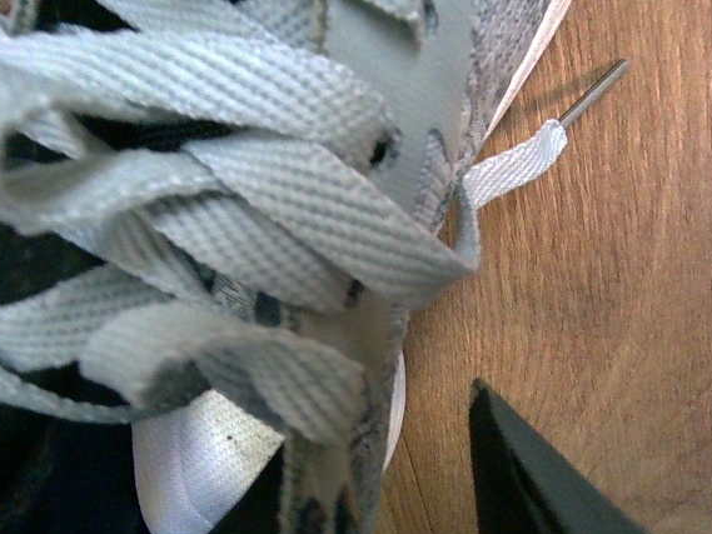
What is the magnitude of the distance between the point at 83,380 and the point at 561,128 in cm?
11.1

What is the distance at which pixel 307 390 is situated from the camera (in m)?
0.06

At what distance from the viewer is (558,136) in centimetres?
12.0

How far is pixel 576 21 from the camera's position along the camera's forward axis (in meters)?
0.11

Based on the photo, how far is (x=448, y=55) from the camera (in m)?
0.07

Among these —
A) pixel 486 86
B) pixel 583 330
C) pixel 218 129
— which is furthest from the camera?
pixel 583 330

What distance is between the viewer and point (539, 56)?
0.376 ft

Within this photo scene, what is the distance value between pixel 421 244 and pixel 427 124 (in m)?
0.02

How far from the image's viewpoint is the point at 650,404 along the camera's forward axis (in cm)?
14.0

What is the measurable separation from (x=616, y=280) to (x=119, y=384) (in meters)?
0.12

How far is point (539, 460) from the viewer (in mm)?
74

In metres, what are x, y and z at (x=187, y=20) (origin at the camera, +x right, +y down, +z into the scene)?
(-0.021, -0.031, 0.064)

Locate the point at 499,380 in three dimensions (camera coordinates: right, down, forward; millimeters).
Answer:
(44, 35, 152)

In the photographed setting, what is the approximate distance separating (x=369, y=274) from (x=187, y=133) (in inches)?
1.12

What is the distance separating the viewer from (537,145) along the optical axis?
4.80 inches

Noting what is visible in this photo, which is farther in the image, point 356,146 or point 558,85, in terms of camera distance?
point 558,85

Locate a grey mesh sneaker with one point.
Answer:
(381, 55)

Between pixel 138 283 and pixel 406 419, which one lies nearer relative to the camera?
pixel 138 283

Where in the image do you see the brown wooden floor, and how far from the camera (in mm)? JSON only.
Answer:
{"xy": [642, 268], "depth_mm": 127}
